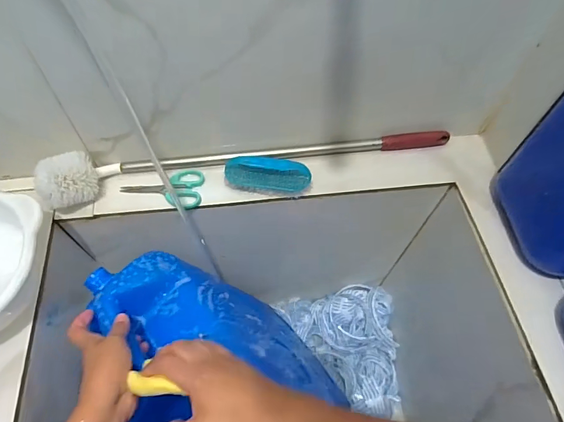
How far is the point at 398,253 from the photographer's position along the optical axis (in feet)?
2.65

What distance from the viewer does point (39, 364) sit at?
0.44m

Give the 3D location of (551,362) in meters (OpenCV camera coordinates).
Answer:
(0.303, 0.175, 0.447)

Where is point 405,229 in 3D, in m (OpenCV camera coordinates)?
(0.243, 0.041, 0.792)

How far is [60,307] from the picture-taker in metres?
0.50

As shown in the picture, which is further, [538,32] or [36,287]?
[538,32]

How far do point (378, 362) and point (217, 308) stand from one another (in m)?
0.46

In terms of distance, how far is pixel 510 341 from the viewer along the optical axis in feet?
1.58

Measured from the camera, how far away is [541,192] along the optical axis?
0.46m

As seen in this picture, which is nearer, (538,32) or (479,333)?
(538,32)

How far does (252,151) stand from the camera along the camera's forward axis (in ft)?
1.93

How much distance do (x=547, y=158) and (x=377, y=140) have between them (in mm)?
217

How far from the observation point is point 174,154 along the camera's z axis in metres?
0.56

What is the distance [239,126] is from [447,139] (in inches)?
12.39

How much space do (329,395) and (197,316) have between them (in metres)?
0.24

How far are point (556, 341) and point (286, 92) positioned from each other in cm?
44.6

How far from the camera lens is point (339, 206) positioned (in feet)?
2.84

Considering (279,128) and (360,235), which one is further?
(360,235)

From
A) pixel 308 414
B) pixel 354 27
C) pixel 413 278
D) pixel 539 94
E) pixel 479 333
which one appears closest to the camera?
pixel 308 414

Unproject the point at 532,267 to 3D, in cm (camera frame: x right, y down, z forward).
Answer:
(31.3, 7.5, 50.8)

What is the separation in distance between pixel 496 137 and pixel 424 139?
0.10m

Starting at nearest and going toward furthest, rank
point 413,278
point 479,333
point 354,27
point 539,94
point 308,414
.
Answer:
point 308,414 < point 354,27 < point 539,94 < point 479,333 < point 413,278

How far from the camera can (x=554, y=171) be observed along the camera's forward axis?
441 mm
